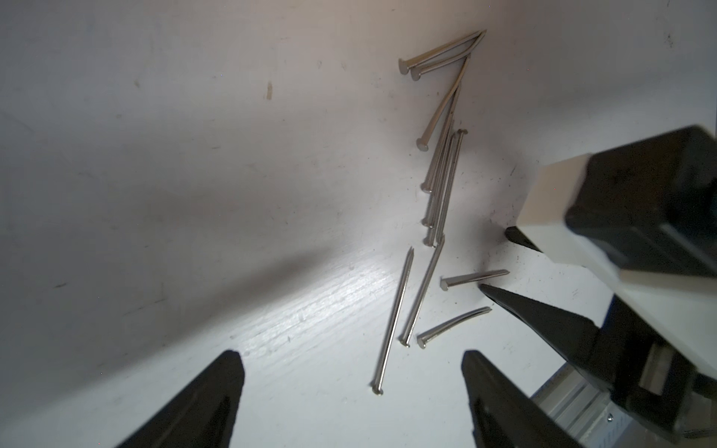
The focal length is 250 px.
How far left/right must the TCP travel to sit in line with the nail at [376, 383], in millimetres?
right 14mm

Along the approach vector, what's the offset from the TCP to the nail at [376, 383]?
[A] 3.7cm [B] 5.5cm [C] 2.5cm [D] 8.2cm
[A] 3.7cm

